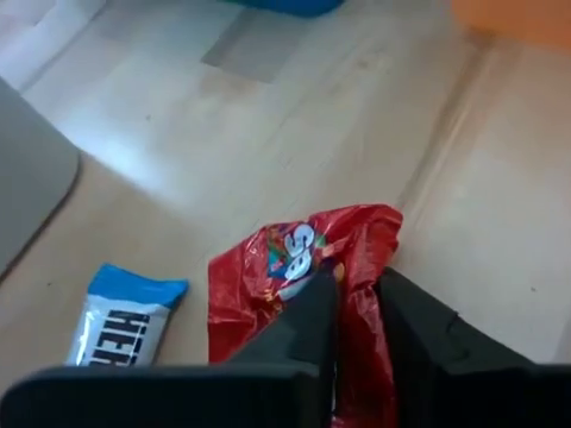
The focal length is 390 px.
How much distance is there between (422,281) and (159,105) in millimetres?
125

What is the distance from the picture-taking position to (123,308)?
121 millimetres

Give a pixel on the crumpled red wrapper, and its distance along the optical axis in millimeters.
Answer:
[351,285], 95 millimeters

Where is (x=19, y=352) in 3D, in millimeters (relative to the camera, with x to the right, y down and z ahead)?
(-88, 46, 135)

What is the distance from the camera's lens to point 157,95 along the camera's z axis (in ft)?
0.55

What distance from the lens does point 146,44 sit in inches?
7.25

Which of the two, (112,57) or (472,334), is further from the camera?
(112,57)

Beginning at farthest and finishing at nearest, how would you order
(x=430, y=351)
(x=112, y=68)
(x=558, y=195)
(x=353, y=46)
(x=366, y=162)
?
(x=112, y=68) → (x=353, y=46) → (x=366, y=162) → (x=558, y=195) → (x=430, y=351)

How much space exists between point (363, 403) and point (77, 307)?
3.97 inches

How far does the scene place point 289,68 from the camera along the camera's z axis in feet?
0.49

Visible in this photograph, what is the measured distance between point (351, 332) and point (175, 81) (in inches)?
5.10

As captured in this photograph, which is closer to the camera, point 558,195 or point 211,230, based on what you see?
point 558,195

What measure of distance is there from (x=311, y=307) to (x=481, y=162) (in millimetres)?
72

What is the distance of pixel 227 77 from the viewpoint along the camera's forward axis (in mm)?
159

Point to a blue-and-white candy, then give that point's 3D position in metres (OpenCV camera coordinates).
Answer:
(125, 321), at (-0.047, 0.032, 0.119)

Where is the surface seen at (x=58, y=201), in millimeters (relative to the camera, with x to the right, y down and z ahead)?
(-89, -5, 159)

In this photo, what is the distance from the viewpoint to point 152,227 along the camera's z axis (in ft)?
0.46

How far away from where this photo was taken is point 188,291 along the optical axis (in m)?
0.12

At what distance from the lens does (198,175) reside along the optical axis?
14.3 centimetres
